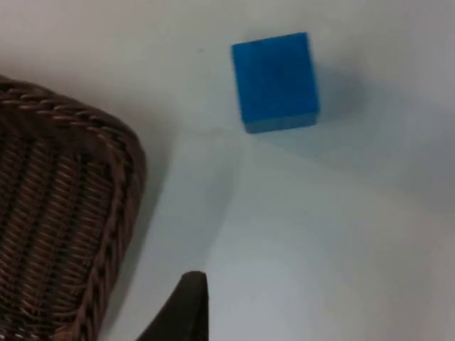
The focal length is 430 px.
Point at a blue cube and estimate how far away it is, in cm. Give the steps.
Location: (275, 79)
Edge pixels: (269, 37), (282, 129)
Apparent span = √((282 - 269)² + (129 - 37)²) = 93 px
Actual span ≈ 6.2 cm
Distance from the camera = focal length · actual span / apparent span = 430 · 6.2 / 93 = 28.7 cm
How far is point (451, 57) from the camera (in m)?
0.304
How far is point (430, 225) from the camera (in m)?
0.299
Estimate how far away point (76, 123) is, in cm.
26.3
